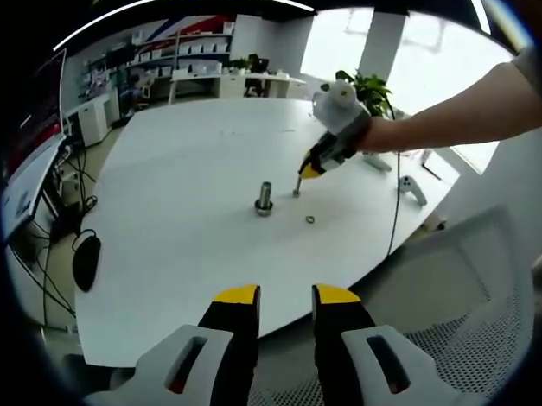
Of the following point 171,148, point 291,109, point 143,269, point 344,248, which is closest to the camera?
point 143,269

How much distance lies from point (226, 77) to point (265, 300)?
121.59 inches

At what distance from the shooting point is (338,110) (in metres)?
0.221

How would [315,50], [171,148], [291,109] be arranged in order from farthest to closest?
[315,50]
[291,109]
[171,148]

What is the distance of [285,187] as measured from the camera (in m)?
0.431

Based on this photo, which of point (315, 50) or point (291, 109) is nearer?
point (291, 109)

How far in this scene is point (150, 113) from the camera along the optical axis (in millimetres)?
760

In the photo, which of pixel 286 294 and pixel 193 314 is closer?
pixel 193 314

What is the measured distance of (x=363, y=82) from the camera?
2.512 ft

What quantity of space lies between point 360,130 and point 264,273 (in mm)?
274

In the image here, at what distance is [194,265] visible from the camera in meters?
0.263

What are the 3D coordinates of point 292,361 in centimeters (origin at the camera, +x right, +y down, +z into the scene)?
(2.4, 21.4, 17.8)

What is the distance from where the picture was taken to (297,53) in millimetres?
3236

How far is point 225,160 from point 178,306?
379 millimetres

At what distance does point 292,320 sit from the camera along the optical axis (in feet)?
0.725

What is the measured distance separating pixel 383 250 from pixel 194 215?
0.395 meters

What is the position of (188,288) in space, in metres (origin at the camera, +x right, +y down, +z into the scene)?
(-0.125, 0.126, 0.235)

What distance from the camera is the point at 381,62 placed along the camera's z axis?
1723 millimetres

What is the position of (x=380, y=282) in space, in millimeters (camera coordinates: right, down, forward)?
(204, 150, 277)

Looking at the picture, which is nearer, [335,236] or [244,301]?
[244,301]

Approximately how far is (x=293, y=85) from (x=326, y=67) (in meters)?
0.919

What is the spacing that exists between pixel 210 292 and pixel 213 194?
0.687ft

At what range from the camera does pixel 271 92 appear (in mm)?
3169
